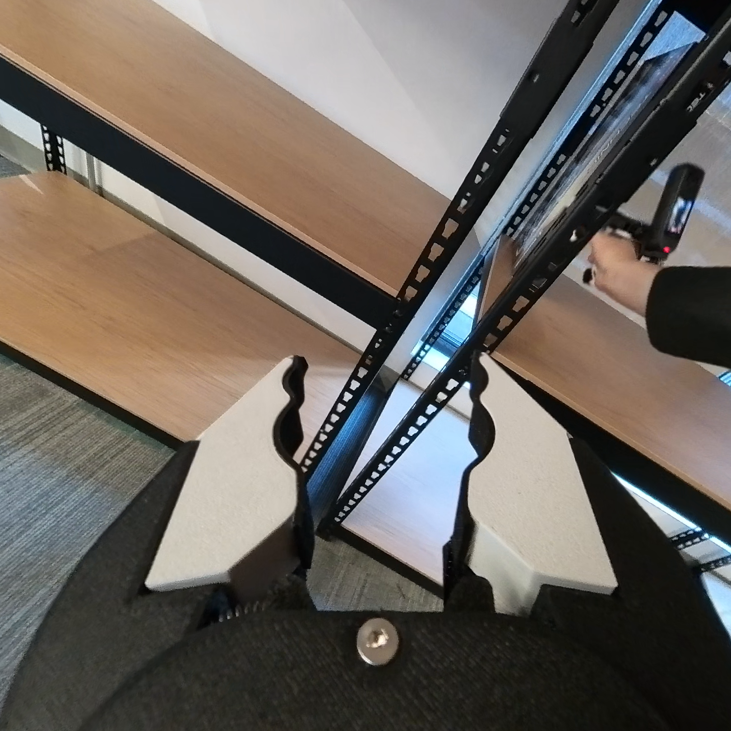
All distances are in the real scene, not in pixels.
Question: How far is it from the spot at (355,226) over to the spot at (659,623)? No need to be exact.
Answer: ~57 cm

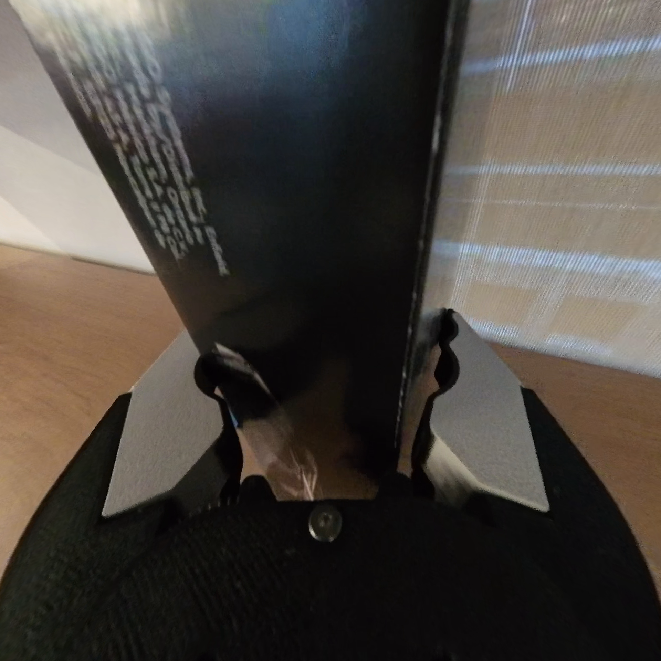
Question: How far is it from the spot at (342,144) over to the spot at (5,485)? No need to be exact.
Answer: ~41 cm

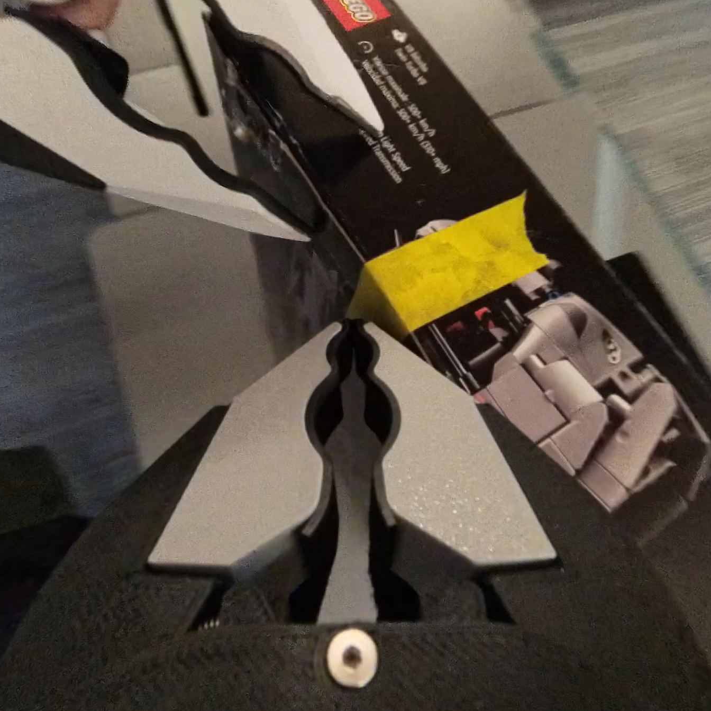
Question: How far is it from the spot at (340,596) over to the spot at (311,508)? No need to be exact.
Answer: ~43 cm

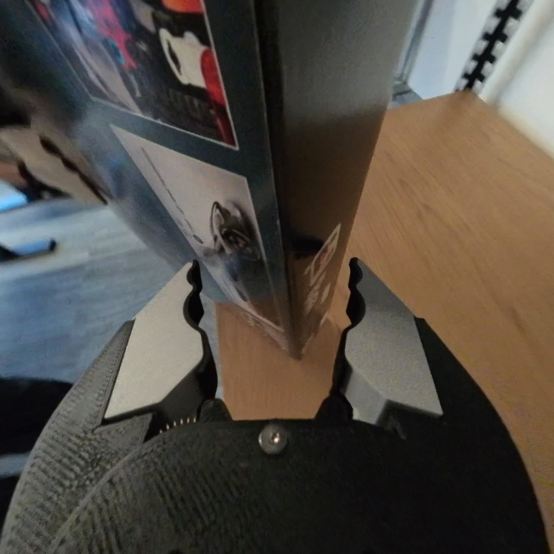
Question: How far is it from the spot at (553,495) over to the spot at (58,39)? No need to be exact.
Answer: ~45 cm

